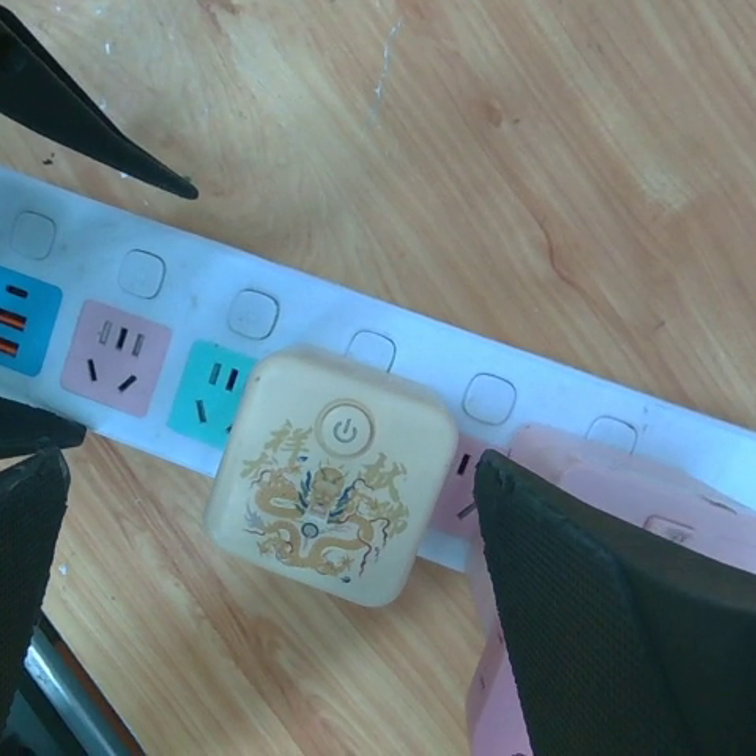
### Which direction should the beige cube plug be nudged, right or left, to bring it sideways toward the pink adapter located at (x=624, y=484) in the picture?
right

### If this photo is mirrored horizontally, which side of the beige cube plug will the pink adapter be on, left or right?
left

